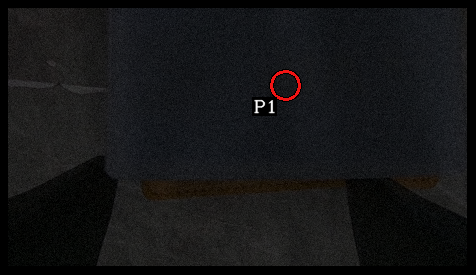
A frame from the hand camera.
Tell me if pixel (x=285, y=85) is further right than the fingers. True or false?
True
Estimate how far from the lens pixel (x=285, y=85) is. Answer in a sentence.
The distance between the lens and pixel (x=285, y=85) is 4.7 inches.
